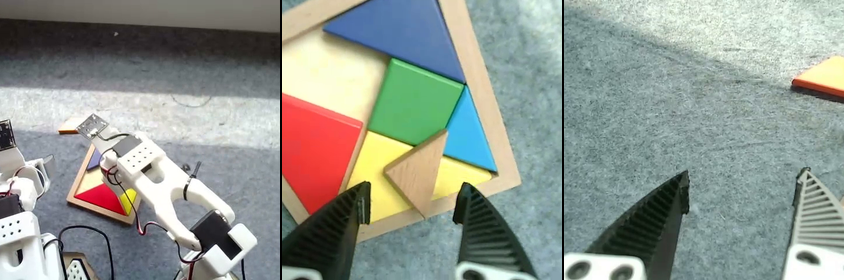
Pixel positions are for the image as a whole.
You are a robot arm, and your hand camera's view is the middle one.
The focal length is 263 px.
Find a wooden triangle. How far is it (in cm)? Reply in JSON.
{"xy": [417, 171], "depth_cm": 12.4}
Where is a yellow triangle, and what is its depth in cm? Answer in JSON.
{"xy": [371, 169], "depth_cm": 13.3}
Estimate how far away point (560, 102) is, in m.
0.130
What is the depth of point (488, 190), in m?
0.139
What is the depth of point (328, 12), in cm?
10.9
